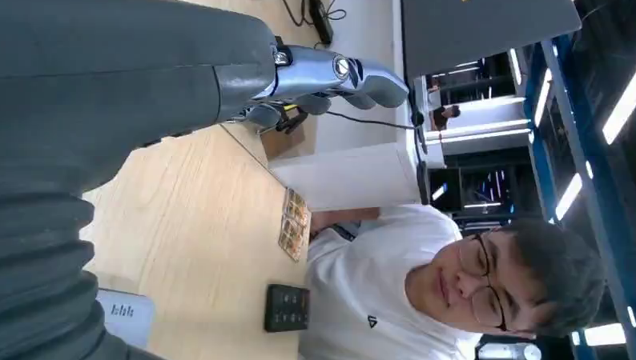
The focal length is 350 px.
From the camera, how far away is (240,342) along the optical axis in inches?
19.88

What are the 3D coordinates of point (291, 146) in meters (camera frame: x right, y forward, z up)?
(-0.052, 0.673, 0.066)

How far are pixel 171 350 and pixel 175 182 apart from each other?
0.191m

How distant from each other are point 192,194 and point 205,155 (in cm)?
6.0

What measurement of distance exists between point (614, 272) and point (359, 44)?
417.7 cm

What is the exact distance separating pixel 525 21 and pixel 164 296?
2.061ft

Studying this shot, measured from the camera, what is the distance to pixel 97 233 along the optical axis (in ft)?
1.045

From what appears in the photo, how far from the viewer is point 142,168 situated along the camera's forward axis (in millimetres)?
372

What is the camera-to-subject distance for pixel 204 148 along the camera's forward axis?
0.470 m

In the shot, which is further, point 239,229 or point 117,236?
point 239,229

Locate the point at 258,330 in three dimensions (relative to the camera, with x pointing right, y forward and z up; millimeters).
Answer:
(-96, 552, -241)

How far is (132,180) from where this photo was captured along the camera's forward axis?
1.181 ft

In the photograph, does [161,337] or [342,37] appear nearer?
[161,337]

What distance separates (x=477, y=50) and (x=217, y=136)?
423mm

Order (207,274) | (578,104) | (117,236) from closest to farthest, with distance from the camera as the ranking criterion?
1. (117,236)
2. (207,274)
3. (578,104)

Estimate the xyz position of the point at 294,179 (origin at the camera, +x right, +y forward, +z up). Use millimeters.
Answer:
(-45, 660, 1)

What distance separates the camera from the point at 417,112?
607 mm

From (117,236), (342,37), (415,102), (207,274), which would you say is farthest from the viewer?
(342,37)

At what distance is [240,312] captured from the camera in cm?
51.5

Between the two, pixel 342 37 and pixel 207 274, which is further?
pixel 342 37

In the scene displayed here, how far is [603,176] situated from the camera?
3.863 meters

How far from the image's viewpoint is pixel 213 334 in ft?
1.485

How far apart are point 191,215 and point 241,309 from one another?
0.174m
